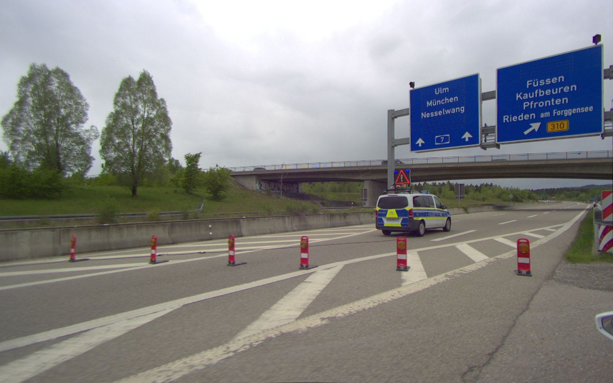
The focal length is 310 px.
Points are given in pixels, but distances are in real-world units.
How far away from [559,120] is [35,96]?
1840 inches

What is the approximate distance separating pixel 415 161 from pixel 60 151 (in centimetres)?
5094

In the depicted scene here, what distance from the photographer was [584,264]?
7578 millimetres

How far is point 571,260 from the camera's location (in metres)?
7.89

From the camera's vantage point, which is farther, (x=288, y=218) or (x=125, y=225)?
(x=288, y=218)

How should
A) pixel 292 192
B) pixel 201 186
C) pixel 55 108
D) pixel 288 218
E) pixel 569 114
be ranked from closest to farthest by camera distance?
pixel 288 218 < pixel 569 114 < pixel 55 108 < pixel 201 186 < pixel 292 192

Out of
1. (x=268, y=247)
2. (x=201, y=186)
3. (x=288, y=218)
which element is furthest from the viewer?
(x=201, y=186)

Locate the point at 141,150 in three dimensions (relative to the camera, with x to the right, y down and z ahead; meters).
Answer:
(-18.68, -4.66, 35.11)

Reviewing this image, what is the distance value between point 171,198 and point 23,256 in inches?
1304

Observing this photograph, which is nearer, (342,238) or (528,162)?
(342,238)

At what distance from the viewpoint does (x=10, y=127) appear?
3189cm

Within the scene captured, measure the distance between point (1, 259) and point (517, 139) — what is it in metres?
26.2

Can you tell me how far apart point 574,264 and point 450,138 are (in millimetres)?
17709

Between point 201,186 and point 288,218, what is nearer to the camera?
point 288,218

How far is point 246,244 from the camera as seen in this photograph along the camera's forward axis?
38.1 feet

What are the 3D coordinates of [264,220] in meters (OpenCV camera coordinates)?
(-2.32, 1.34, 16.37)

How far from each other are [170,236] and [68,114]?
99.7 feet

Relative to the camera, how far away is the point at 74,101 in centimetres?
3479

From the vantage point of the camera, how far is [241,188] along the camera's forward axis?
65.2m

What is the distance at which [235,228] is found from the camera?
1504 centimetres

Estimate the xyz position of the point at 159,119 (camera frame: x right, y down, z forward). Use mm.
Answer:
(-17063, -8154, 35971)

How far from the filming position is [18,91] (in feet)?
109

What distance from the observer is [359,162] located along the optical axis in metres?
59.7
